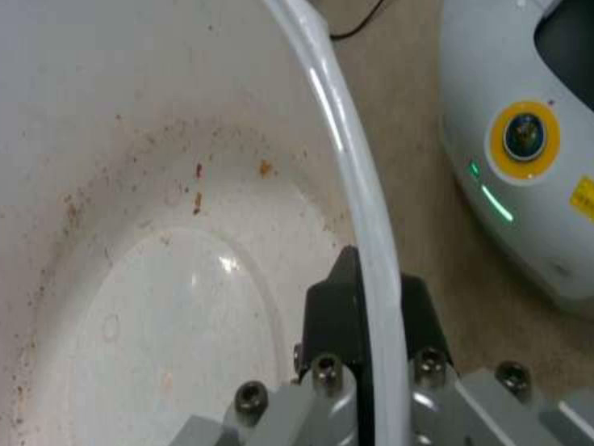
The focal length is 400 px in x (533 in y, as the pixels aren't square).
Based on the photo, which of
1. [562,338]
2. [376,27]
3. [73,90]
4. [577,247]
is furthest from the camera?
[376,27]

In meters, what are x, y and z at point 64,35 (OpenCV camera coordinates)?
(-0.109, -0.066, 0.197)

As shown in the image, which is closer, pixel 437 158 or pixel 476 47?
pixel 476 47

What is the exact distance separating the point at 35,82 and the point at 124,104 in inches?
1.59

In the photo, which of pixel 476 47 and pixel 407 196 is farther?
pixel 407 196

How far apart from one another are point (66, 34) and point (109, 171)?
0.052 m

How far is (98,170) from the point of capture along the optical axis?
220 millimetres

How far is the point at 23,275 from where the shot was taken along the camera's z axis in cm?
21.8

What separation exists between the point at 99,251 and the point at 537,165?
47.7 centimetres

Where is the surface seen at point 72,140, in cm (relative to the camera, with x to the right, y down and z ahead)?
(-11.6, -3.2, 21.5)

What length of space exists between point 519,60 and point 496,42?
0.038 m

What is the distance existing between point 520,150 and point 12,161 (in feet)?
1.648

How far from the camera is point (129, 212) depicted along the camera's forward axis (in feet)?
0.730

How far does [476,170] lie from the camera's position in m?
0.548

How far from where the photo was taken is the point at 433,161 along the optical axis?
774 mm

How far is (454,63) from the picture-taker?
0.565 m

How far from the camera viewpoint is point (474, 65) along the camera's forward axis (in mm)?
539

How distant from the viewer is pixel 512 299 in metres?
0.658

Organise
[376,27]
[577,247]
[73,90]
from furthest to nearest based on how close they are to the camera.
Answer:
[376,27] → [577,247] → [73,90]

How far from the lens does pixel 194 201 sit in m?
0.213

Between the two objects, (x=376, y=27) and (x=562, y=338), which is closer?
(x=562, y=338)

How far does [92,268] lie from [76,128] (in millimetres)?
56

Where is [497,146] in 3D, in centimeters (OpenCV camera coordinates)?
(26.1, -7.4, 49.8)
